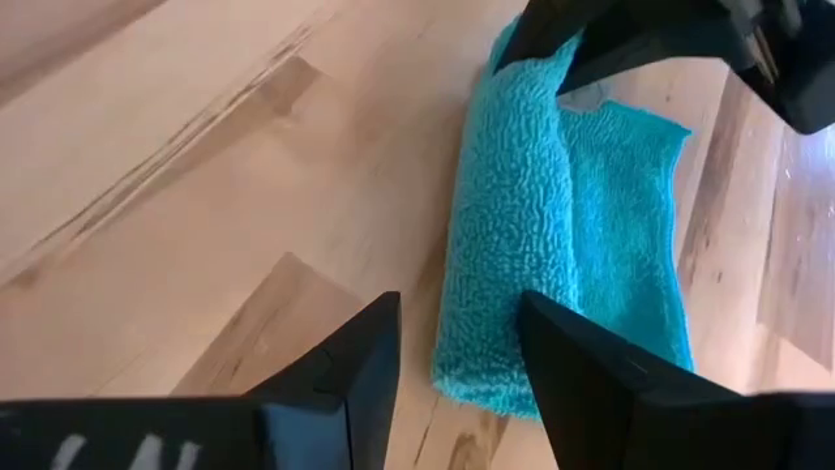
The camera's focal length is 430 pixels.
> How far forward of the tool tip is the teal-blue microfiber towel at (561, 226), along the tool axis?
Looks like 0.6in.
